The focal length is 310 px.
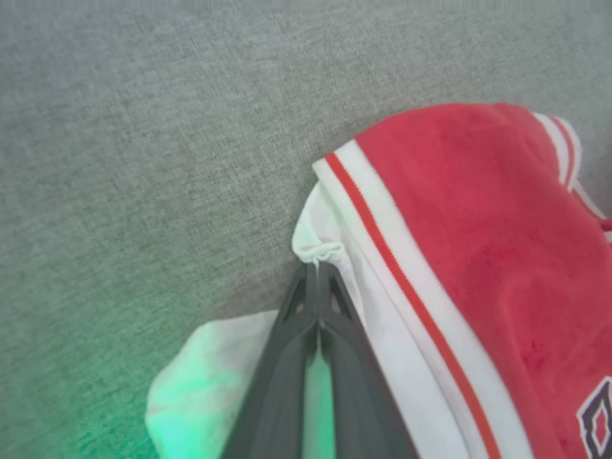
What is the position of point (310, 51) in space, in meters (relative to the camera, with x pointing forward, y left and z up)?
(0.121, -0.002, 0.070)

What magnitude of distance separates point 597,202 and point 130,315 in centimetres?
20.4

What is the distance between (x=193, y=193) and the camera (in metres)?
0.107

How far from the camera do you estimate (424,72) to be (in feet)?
0.426

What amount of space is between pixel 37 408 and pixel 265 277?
0.076 meters

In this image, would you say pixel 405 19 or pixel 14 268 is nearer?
pixel 14 268

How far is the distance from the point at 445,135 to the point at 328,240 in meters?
0.057

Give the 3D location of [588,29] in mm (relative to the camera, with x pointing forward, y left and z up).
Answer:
(158, -160, 114)

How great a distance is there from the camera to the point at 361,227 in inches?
4.22

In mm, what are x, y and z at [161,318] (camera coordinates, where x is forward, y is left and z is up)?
(101, 46, -28)

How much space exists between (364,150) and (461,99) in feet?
0.193

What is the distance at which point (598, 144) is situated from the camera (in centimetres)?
14.5

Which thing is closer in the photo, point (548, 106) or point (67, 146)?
point (67, 146)

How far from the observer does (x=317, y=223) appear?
0.354 ft

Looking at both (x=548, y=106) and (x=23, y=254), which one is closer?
(x=23, y=254)

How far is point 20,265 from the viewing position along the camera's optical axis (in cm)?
9.6

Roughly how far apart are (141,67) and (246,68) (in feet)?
0.118

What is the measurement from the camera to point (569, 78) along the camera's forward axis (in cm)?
14.8

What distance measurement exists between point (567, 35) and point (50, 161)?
9.61 inches

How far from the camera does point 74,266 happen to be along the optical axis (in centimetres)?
9.9

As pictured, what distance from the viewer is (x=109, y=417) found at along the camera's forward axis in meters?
0.095
